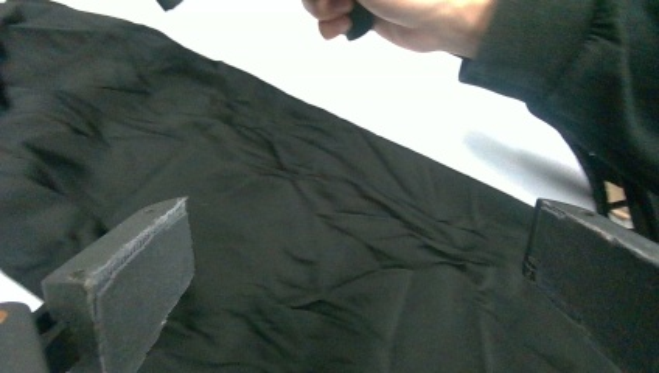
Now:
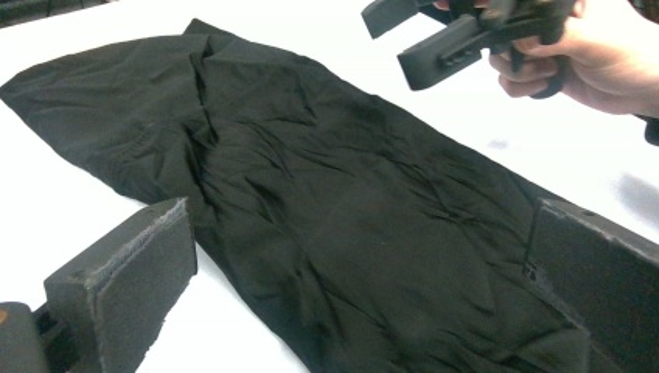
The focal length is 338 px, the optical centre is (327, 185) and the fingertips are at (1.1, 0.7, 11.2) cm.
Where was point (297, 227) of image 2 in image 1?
[100, 194]
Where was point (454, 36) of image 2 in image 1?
out of view
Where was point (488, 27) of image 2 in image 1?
out of view
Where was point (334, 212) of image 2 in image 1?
[154, 177]
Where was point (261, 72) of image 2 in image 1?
[83, 40]
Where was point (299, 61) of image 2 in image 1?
[132, 28]
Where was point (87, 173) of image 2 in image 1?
out of view
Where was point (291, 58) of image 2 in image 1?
[123, 26]
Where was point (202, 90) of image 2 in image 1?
[4, 60]
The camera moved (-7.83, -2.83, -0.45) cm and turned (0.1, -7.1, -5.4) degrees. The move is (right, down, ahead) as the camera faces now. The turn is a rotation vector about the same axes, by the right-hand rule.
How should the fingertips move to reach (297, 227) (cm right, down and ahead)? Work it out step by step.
Match in image 1: (100, 194)
Lens distortion: small
With the camera's turn undone = (100, 194) rotated by (-0.1, 7.1, 5.4) degrees = (156, 176)
Shift in x = 156 - 297 = -141 px
Pixels from centre = 156 - 327 = -171 px
Depth = (focal length × move right - pixels from centre × move ahead) / shift = (338 × (-7.83) - (-171) × (-0.45)) / (-141) = (-2646.54 - 76.95) / (-141) = -2723.49 / (-141) = 19.3 cm
Right of the camera = (x - centre x) × depth / focal length = (297 - 327) × 19.3 / 338 = -1.7 cm
Down from the camera = (y - centre y) × depth / focal length = (227 - 185) × 19.3 / 338 = 2.4 cm
From the fingertips = (right, down, depth) - fingertips = (-1.7, 2.4, 19.3) - (1.1, 0.7, 11.2) = (-2.8, 1.7, 8.1) cm
Between the fingers? no
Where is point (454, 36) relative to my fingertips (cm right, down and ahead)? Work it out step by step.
Match in image 1: out of view, so can't triangulate
Estimated depth ≈ 16.4 cm
Right of the camera = (x - centre x) × depth / focal length = (454 - 327) × 16.4 / 338 = 6.2 cm
Down from the camera = (y - centre y) × depth / focal length = (36 - 185) × 16.4 / 338 = -7.2 cm
From the fingertips = (right, down, depth) - fingertips = (6.2, -7.2, 16.4) - (1.1, 0.7, 11.2) = (5.1, -7.9, 5.2) cm
Between the fingers? no
